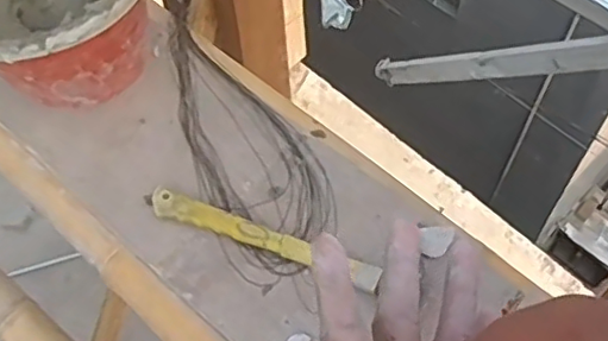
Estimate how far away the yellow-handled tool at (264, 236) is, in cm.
67.1
